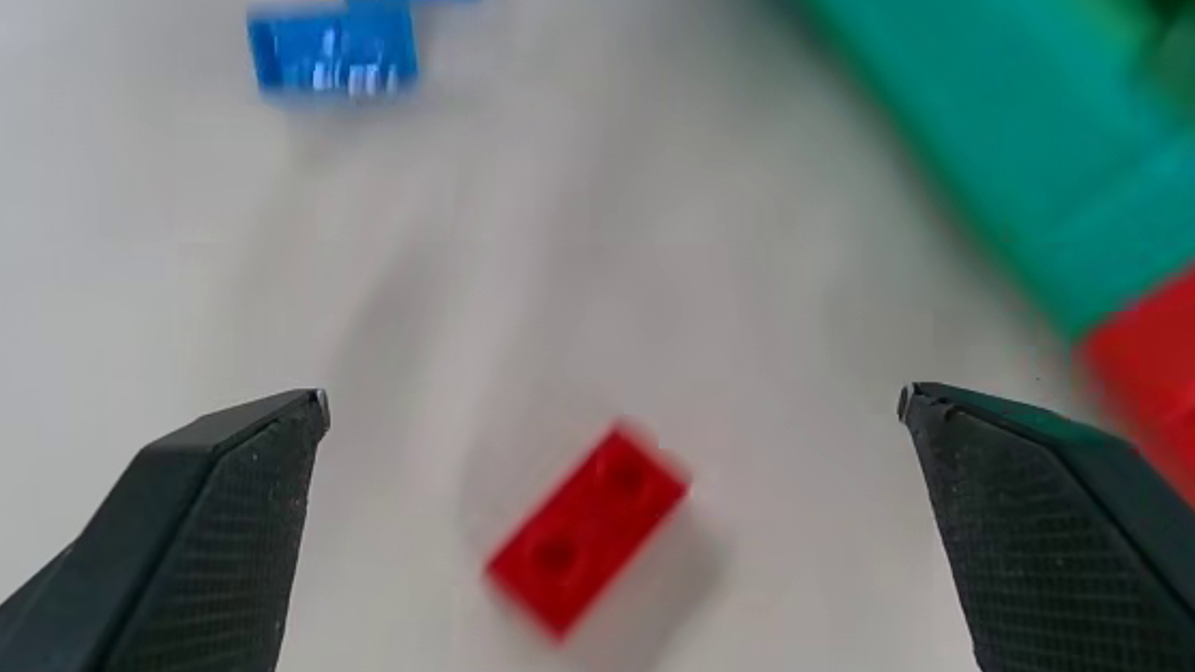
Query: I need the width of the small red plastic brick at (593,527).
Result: 0.016 m.
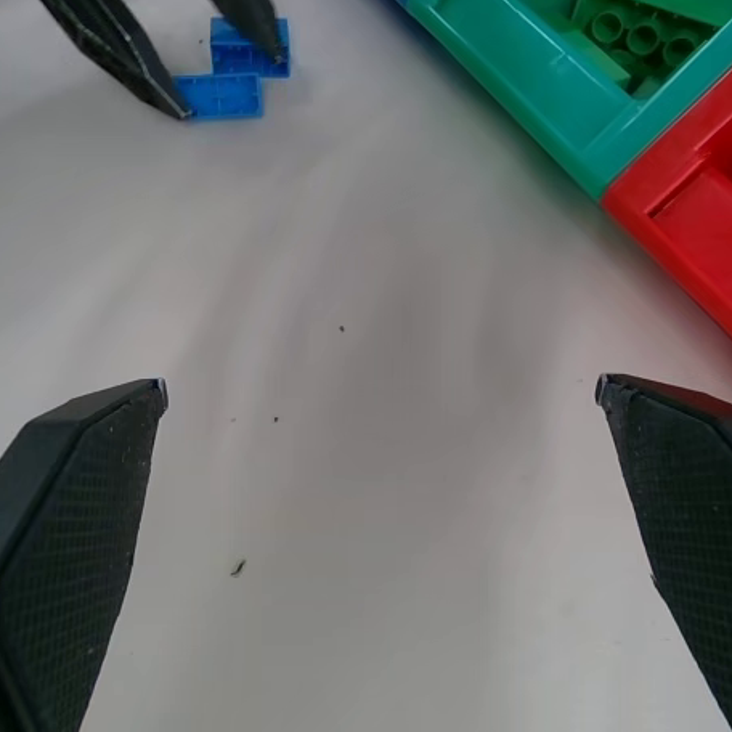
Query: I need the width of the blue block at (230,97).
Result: 0.015 m.
